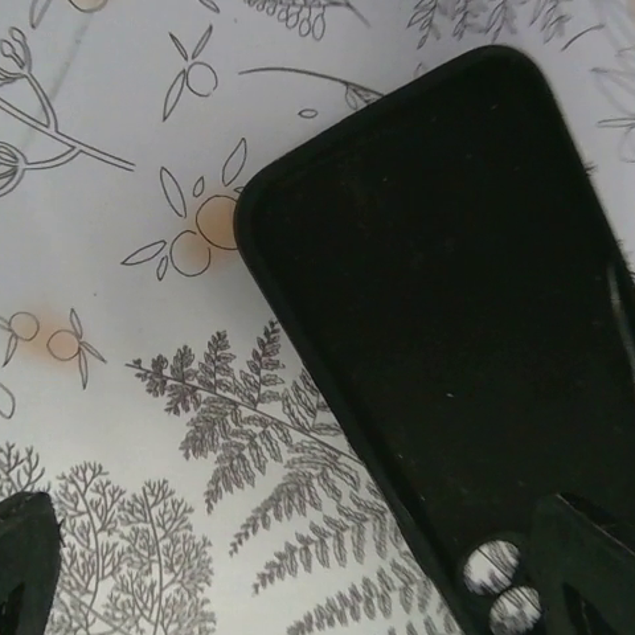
what's the forward distance to the phone case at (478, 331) from the fingertips along the approach axis
(in centimetres) Answer in a sentence. Answer: Counting only the direction the gripper points, the phone case is ahead of the jaw tips by 5.4 centimetres.
Which way and how far, horizontally and vertically, to line the fingers up with the phone case in centimetres? Answer in a sentence. Answer: In its own frame, the gripper should go toward the phone case by 4.4 centimetres to the right and 0.9 centimetres up.
